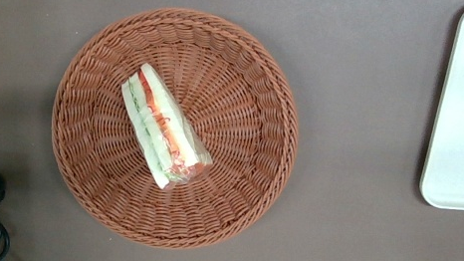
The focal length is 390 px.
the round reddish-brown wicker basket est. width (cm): 29.0
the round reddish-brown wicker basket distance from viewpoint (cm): 43.5
